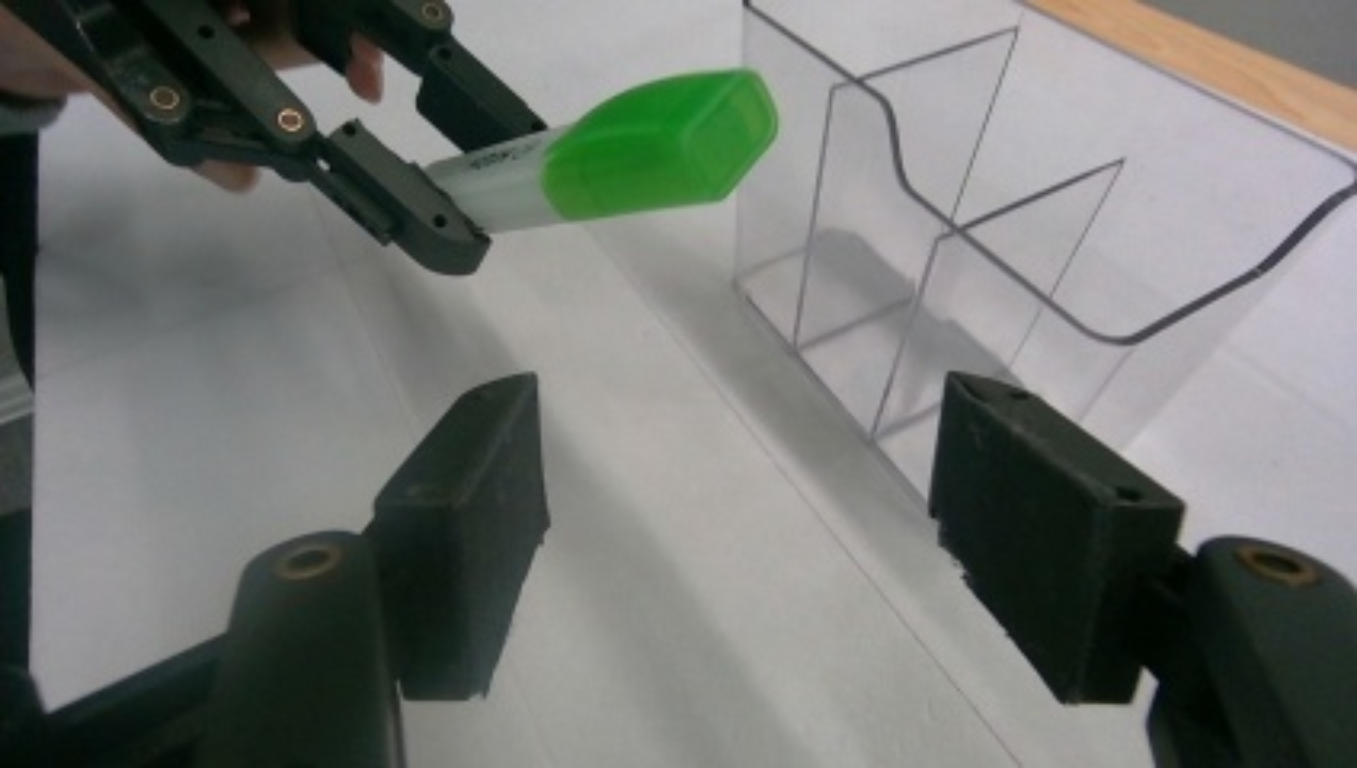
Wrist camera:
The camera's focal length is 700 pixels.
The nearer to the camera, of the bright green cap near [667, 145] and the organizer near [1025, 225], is the bright green cap.
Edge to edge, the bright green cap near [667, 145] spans 0.8 inches.
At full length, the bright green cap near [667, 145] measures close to 1.7 inches.
